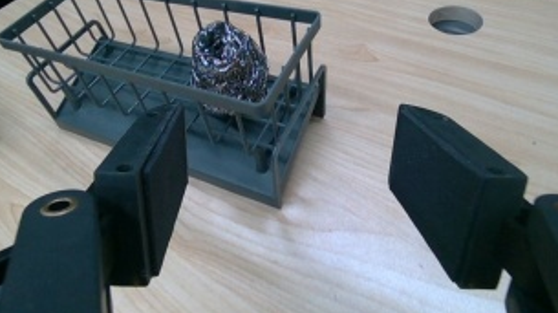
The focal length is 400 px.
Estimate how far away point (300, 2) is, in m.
0.454
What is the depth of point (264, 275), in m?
0.252
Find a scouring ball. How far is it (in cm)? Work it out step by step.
Pixel: (229, 68)
Opposite edges: (193, 61), (266, 61)
Size in the image = 266 - 193 = 73 px
Physical size ≈ 4.9 cm
Distance = focal length × physical size / size in the image = 400 × 4.9 / 73 = 26.8 cm
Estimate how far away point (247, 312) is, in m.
0.239
